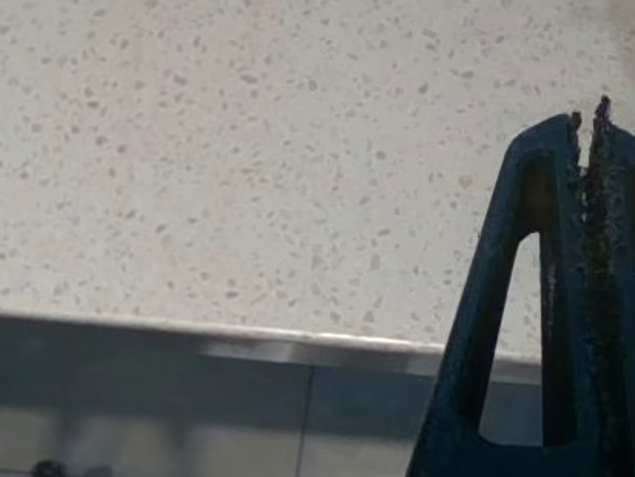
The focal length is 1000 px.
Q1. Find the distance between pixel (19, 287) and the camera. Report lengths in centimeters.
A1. 34.9 cm.

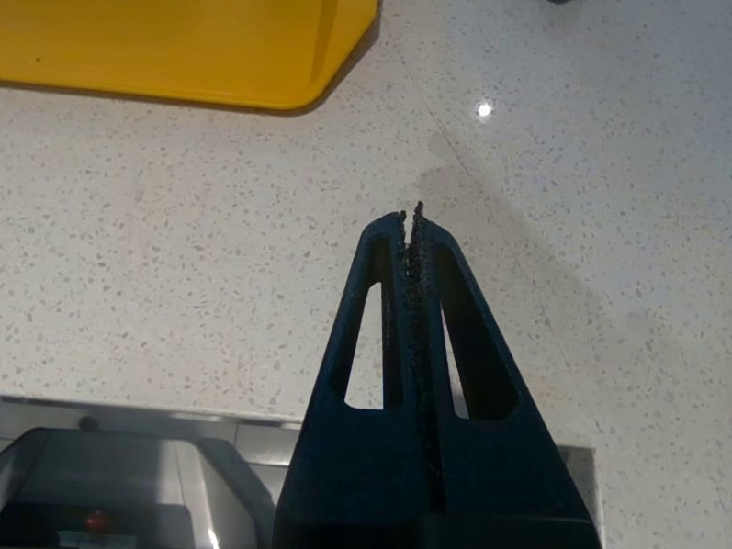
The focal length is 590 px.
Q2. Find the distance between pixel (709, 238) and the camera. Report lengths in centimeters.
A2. 36.1 cm.

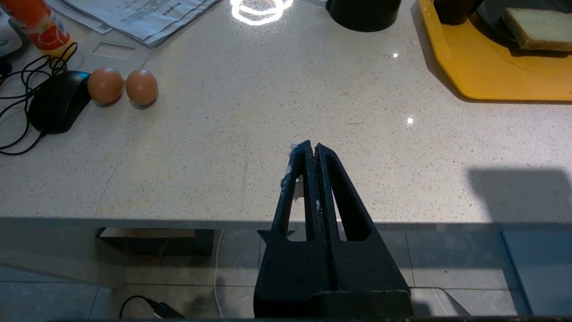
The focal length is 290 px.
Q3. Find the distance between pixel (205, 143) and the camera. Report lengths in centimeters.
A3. 41.7 cm.

